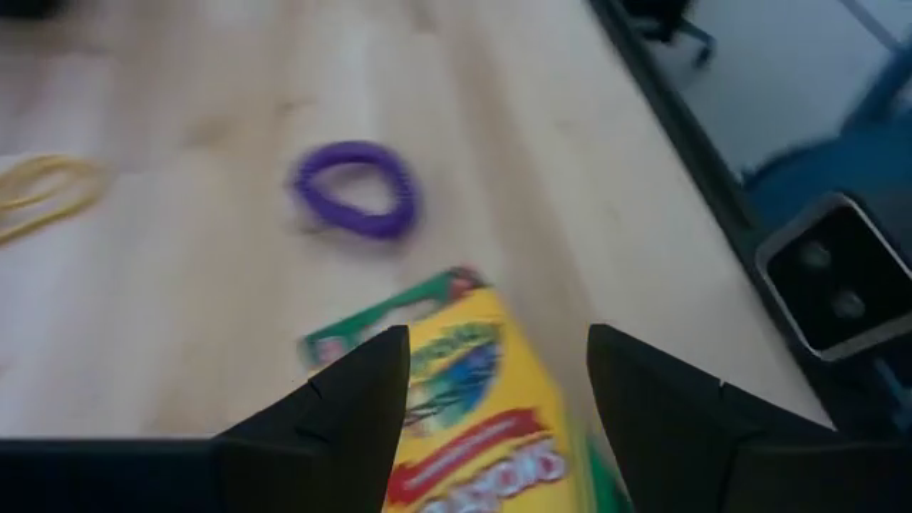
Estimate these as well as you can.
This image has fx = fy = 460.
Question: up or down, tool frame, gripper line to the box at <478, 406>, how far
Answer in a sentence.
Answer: Seen from the wrist camera, the box at <478, 406> sits off the gripper axis vertically, at 40 mm down.

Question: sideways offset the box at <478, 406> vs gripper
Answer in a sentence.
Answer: Measured left/right from the fingertips, the box at <478, 406> sits 4 mm left.

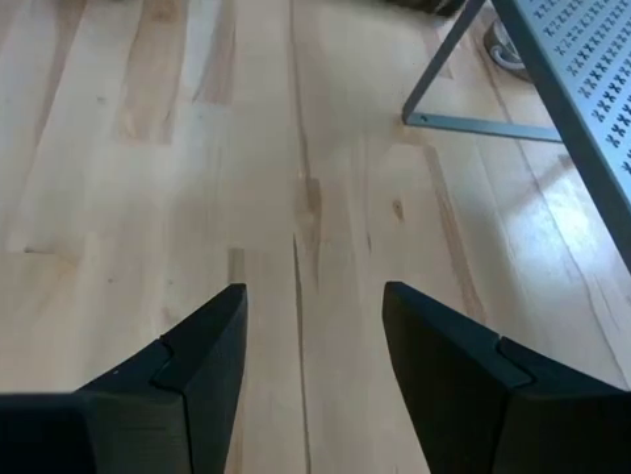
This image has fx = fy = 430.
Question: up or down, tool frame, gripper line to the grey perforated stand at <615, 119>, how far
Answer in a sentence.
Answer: Seen from the wrist camera, the grey perforated stand at <615, 119> sits off the gripper axis vertically, at 37 mm up.

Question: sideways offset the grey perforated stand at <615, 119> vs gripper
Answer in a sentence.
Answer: Measured left/right from the fingertips, the grey perforated stand at <615, 119> sits 149 mm right.

